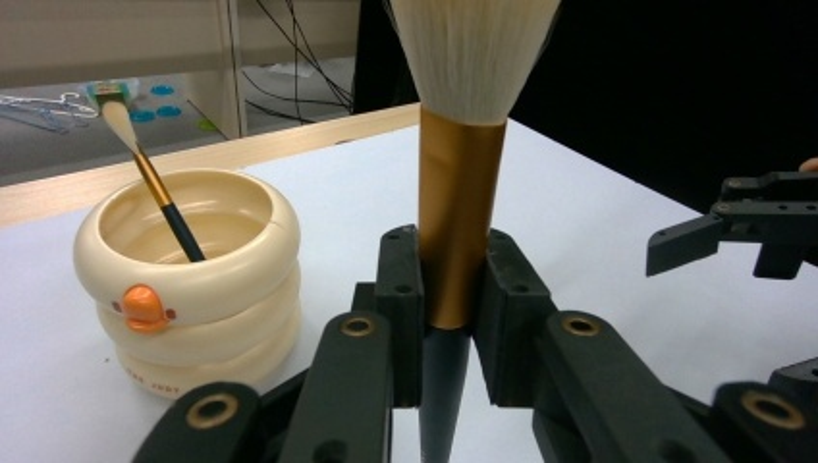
- Suppose the gold ferrule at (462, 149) got nudged directly toward the cup. Would it move to the left or right in the image?
= left
- To put the cup dead centre, is aiming the camera a bit more to the right the correct fix?
= no
